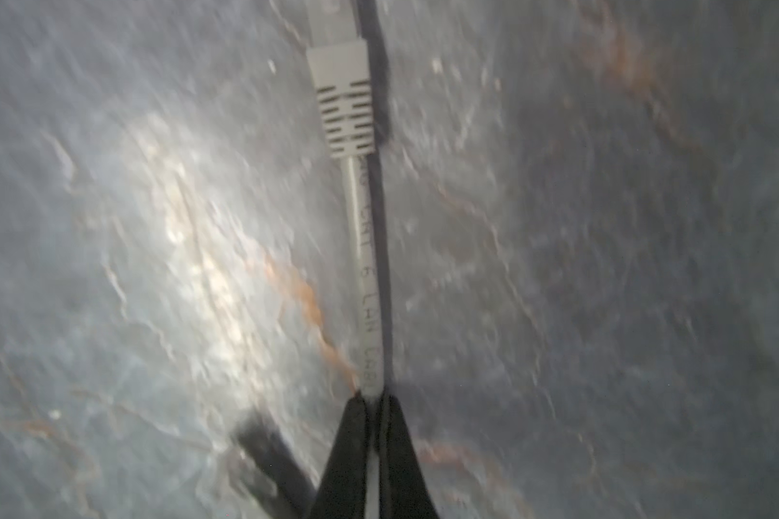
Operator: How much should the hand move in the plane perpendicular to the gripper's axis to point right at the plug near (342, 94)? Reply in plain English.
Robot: Centering the claw on the plug near (342, 94) means moving it 0.4 cm left and 8.1 cm up.
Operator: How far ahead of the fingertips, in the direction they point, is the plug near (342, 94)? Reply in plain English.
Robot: The gripper's remaining advance to be level with the plug near (342, 94) is 1.6 cm.
